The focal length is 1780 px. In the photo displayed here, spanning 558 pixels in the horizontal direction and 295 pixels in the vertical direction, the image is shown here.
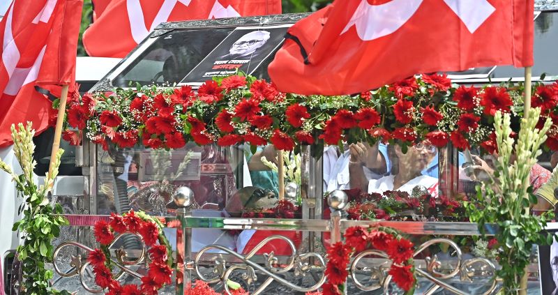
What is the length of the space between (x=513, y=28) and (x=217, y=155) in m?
3.35

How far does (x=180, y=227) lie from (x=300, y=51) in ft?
4.34

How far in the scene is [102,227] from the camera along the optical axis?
37.3ft

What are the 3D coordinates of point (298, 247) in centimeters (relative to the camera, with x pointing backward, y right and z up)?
(-1180, 13, -66)

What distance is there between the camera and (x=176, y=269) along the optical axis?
1107cm

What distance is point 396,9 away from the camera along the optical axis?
10.3 m

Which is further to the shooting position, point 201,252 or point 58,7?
point 58,7

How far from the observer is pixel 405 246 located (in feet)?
31.9

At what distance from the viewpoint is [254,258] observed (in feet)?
39.7

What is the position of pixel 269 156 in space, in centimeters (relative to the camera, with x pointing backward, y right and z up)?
(-1332, -7, -7)

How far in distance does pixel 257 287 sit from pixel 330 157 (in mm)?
1033

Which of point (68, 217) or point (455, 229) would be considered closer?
point (455, 229)

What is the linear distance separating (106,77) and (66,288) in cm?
191

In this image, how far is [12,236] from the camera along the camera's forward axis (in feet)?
42.5

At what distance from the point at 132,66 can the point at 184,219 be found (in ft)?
10.5

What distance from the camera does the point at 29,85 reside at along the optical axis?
12.8 meters

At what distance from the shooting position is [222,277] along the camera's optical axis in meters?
10.8

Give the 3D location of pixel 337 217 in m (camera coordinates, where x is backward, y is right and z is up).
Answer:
(-10.23, 0.34, -0.40)

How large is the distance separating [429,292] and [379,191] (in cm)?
161

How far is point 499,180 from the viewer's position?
937cm
